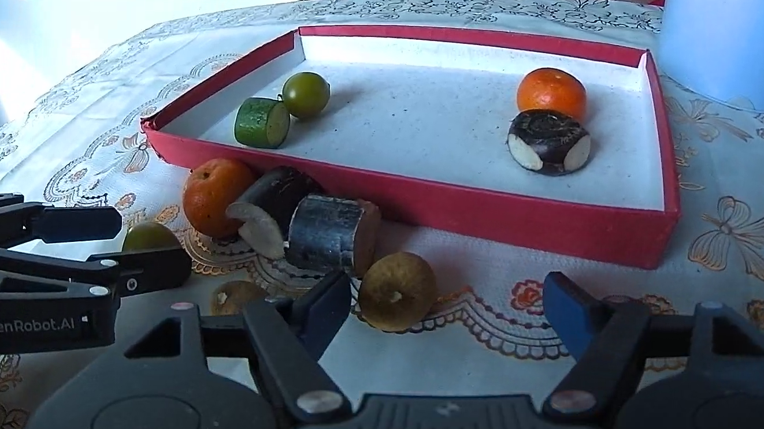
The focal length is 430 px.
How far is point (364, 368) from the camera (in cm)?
14.5
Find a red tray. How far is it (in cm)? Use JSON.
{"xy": [409, 134], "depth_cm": 27.0}
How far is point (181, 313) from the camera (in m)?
0.08
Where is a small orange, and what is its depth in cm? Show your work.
Pixel: (557, 90)
Edges: (518, 86), (586, 98)
Span in the image = √((586 - 518)² + (98 - 86)²) = 69 px
True span ≈ 4.2 cm
Distance from the camera = focal length · true span / span in the image = 430 · 4.2 / 69 = 26.2 cm
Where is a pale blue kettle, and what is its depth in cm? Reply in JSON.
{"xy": [743, 25], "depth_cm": 26.4}
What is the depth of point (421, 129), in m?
0.28
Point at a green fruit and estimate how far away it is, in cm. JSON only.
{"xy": [307, 93], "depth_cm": 28.4}
